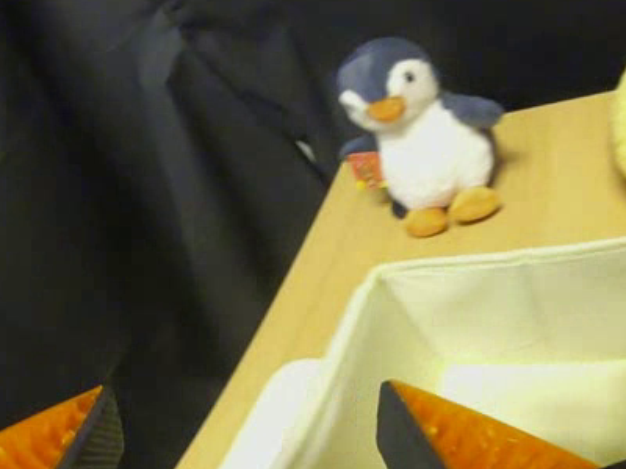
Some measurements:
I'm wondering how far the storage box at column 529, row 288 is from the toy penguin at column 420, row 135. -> That's roughly 10.3 inches.
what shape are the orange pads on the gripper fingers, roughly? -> roughly triangular
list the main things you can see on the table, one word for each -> penguin, bin
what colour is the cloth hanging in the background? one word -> black
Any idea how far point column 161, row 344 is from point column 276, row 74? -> That's roughly 24.0 inches.
